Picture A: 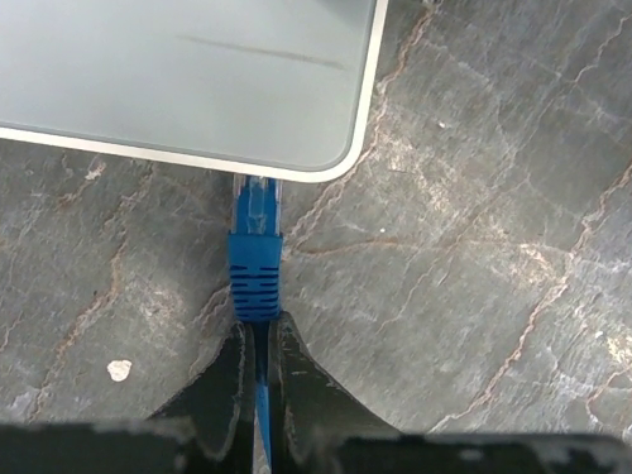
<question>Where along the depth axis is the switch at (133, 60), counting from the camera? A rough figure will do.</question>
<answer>approximately 12cm</answer>
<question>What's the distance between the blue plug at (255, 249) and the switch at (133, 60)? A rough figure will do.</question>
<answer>approximately 5cm</answer>
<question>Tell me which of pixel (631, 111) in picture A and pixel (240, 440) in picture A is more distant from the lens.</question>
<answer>pixel (631, 111) in picture A</answer>
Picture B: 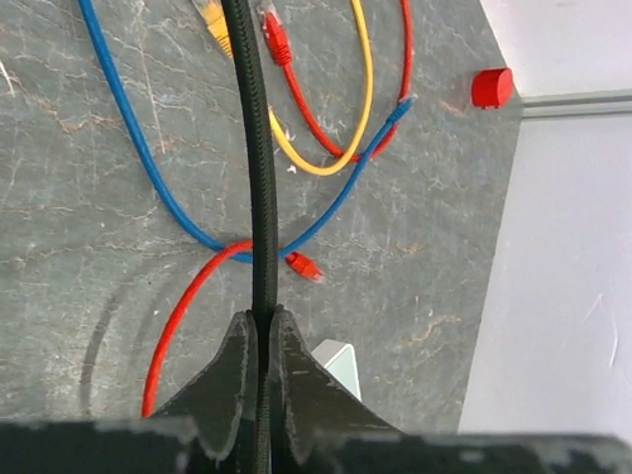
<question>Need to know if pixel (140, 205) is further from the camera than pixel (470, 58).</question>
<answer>no</answer>
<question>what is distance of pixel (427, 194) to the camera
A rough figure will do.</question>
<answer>approximately 61cm</answer>
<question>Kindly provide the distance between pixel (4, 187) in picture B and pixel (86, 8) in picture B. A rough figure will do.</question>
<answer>approximately 9cm</answer>
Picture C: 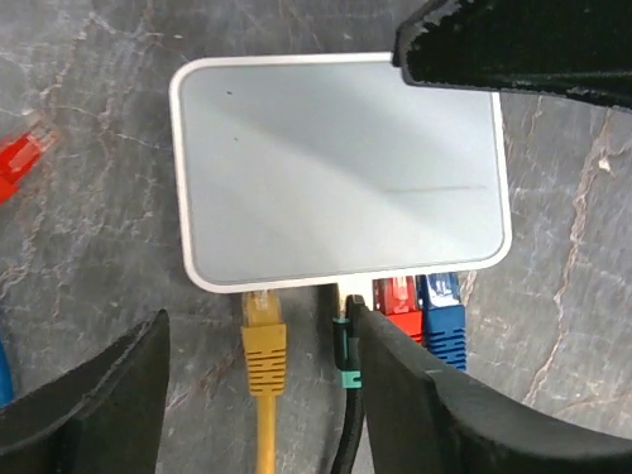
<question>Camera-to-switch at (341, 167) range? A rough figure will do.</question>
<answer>approximately 17cm</answer>
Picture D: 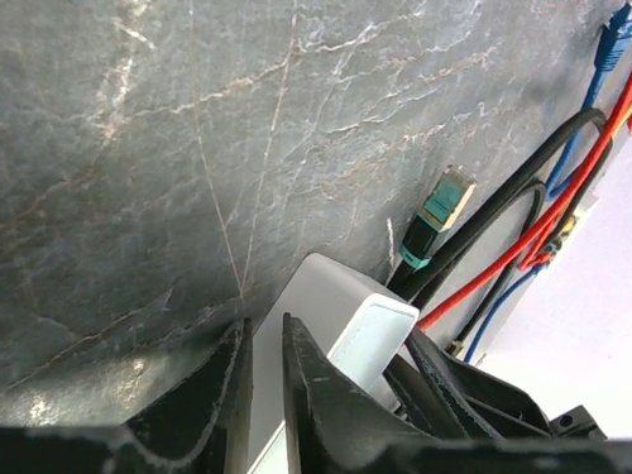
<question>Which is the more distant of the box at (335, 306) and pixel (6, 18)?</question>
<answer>the box at (335, 306)</answer>
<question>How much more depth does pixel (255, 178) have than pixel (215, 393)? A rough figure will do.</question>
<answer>approximately 3cm</answer>
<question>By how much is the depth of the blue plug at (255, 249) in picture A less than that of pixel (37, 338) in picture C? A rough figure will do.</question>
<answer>3cm</answer>
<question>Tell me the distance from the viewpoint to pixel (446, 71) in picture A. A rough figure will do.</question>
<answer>approximately 14cm</answer>
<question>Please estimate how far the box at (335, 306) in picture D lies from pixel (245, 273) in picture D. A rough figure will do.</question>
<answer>approximately 3cm</answer>
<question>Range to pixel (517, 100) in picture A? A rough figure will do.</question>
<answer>approximately 15cm</answer>
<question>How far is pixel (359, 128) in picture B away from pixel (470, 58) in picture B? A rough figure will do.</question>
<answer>approximately 30cm</answer>
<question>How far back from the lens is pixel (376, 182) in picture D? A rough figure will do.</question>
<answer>approximately 17cm</answer>
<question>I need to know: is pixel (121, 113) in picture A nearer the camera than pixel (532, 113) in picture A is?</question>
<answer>yes</answer>
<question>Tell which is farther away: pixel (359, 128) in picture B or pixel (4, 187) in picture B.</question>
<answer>pixel (359, 128) in picture B</answer>
